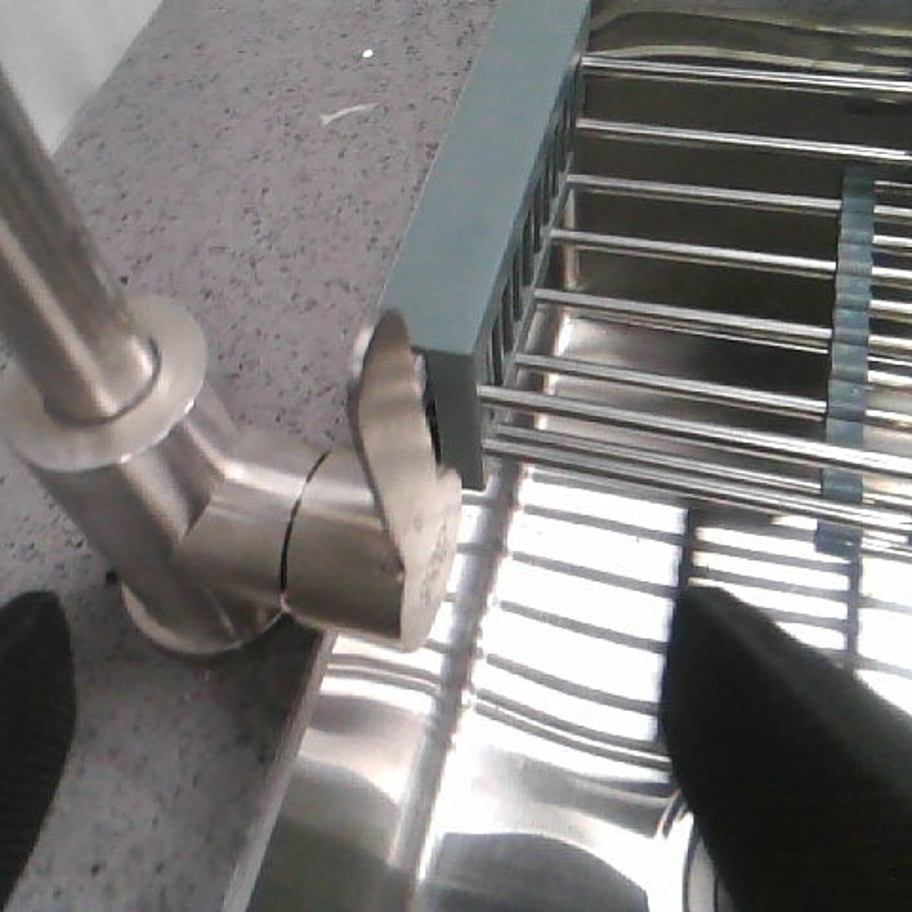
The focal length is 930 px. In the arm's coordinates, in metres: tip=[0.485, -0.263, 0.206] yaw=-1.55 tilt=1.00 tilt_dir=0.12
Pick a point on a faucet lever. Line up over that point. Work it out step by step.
Faucet lever: pixel (396, 487)
Where the gripper would land: (447, 851)
Error right in the image ≈ 0.000 m
Error up in the image ≈ 0.047 m
Image right, in the arm's axes = (cos(yaw), sin(yaw)) = (cos(-1.55), sin(-1.55)) = (0.021, -1.000)
Image up, in the arm's axes = (-sin(yaw), cos(yaw)) = (1.000, 0.021)
Move = error right × image right + error up × image up = 0.000 × (0.021, -1.000) + 0.047 × (1.000, 0.021) = (0.047, 0.001) m
Goal = tip + move = (0.485, -0.263) + (0.047, 0.001) = (0.532, -0.262) m
Length of the move = √(0.047² + 0.001²) = 0.047 m
Lined up before moving (within 0.02 m)? 0.047 ≥ 0.02, so no
